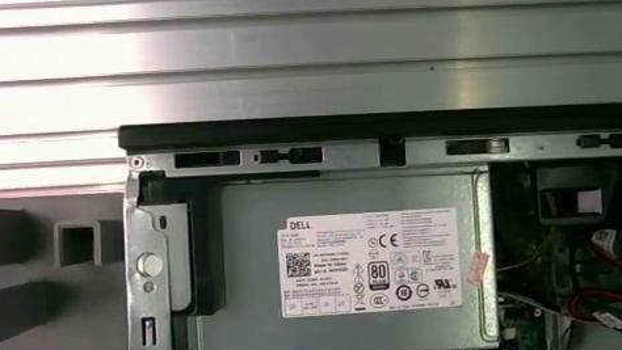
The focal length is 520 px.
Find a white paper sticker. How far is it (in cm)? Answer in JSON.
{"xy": [370, 261], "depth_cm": 22.2}
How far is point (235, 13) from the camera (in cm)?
38.3
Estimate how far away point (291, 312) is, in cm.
22.0
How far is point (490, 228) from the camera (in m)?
0.223
